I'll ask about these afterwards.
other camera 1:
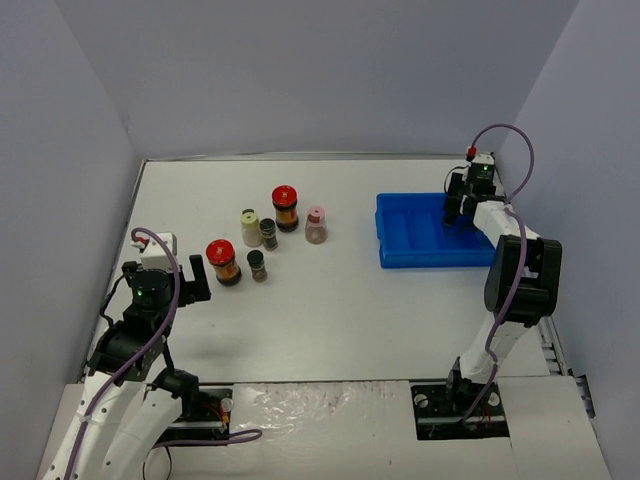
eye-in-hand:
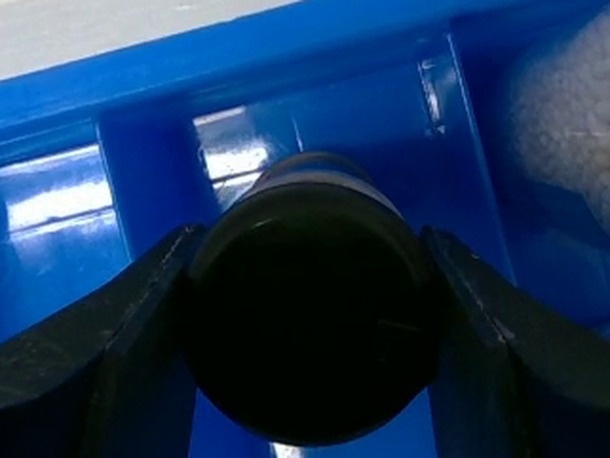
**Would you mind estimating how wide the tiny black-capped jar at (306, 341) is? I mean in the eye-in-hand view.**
About 4.1 centimetres.

